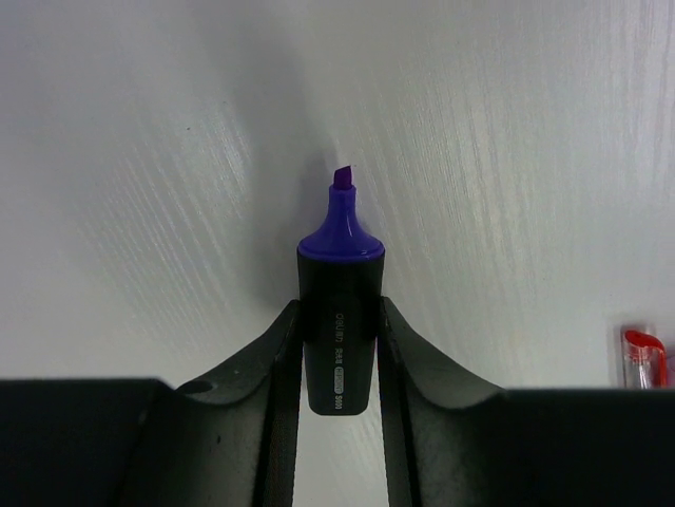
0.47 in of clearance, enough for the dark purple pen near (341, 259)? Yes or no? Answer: no
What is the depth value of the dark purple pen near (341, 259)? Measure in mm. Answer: about 125 mm
